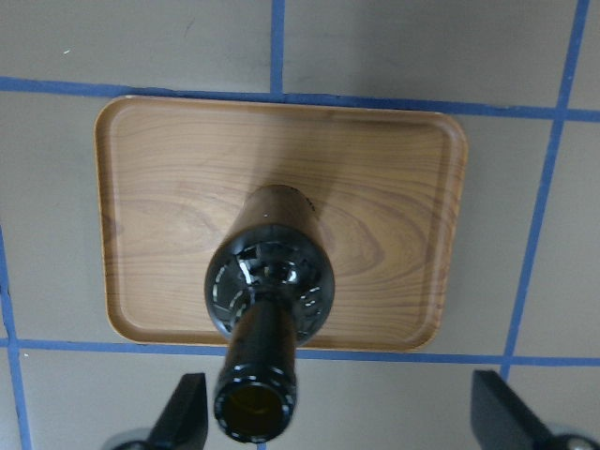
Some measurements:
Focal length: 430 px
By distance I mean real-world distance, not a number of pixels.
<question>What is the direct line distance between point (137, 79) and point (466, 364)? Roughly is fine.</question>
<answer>41 centimetres</answer>
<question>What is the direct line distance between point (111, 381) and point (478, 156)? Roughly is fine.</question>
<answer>42 centimetres</answer>
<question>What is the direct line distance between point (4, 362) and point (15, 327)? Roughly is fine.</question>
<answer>4 centimetres</answer>
